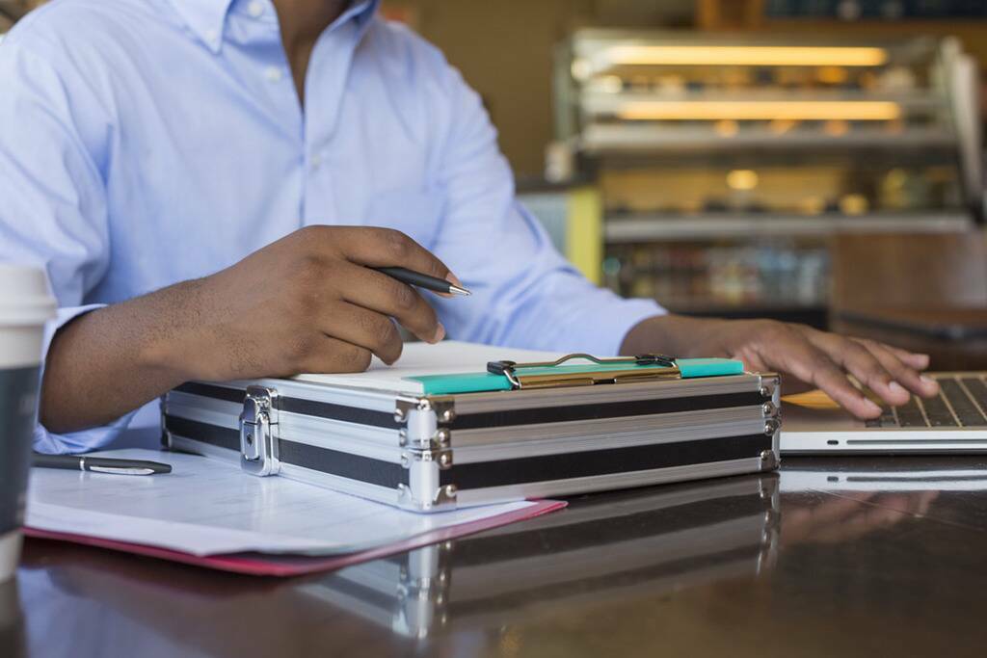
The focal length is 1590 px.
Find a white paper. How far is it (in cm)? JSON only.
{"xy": [222, 508], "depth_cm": 84.6}
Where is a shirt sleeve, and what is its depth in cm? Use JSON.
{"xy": [513, 254], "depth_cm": 155.8}
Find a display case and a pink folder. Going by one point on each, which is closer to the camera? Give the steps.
Display case: at (762, 157), depth ≈ 455.0 cm
Pink folder: at (304, 564), depth ≈ 75.8 cm
Compare the depths: 75.8 < 455.0
Answer: pink folder
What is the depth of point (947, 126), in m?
4.582
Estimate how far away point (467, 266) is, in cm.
158.0
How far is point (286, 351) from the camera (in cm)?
94.4
